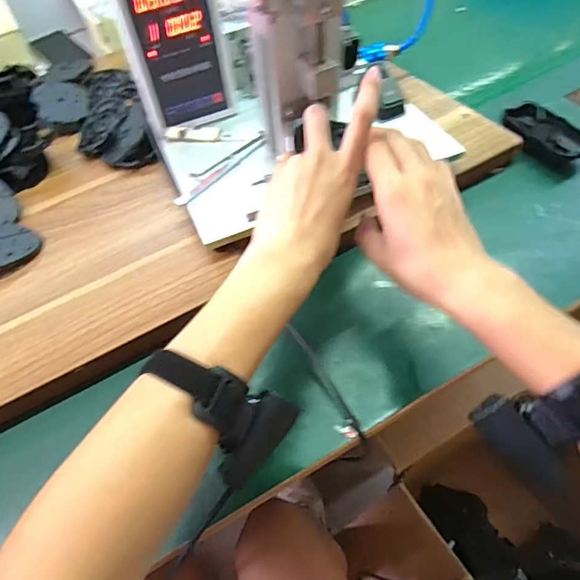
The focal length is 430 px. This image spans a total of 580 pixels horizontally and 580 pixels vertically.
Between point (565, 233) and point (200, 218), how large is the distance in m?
0.396

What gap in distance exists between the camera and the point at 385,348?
42.4 centimetres

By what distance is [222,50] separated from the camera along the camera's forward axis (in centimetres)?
52.8

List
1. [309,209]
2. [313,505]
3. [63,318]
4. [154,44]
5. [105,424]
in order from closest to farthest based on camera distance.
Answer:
[105,424]
[309,209]
[63,318]
[154,44]
[313,505]

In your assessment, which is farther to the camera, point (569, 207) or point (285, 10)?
point (569, 207)

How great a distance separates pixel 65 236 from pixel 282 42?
31.6cm

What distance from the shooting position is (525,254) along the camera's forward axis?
472mm

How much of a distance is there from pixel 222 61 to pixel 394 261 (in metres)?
0.353

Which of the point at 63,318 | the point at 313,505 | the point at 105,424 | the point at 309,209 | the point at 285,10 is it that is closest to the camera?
the point at 105,424

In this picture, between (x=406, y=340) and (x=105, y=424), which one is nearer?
(x=105, y=424)

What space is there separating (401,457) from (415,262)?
44.7cm

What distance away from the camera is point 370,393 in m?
0.387

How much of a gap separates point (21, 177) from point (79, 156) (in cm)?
9.2

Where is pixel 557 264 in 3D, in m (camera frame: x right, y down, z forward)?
(0.275, -0.024, 0.468)

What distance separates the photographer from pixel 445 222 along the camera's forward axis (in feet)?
1.094

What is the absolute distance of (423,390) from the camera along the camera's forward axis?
0.390 metres

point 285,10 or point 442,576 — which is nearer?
point 285,10

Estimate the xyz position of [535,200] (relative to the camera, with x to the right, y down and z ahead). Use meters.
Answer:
(0.280, -0.100, 0.523)

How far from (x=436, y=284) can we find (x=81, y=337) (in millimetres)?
328

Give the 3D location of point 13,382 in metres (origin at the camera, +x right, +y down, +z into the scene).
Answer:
(-0.258, 0.087, 0.383)

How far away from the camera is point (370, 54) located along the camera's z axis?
614 mm

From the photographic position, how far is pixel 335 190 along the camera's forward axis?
349 mm

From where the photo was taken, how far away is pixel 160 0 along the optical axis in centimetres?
47.2
